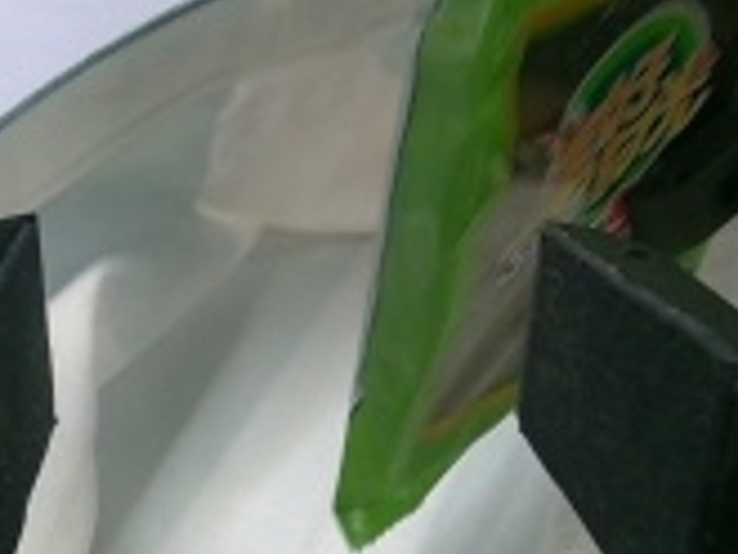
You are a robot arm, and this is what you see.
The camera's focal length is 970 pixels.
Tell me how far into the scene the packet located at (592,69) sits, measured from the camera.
16.3 centimetres
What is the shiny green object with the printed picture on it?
A green packet
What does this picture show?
A shiny green packet with a picture on it sits near two dark gripper jaws, with a pale, creased surface behind it.
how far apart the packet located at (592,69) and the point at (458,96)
3.1 centimetres
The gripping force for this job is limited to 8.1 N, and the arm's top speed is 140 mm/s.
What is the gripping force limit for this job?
The gripping force limit is 8.1 N.
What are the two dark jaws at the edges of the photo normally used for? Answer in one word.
Gripping
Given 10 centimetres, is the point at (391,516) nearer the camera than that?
no
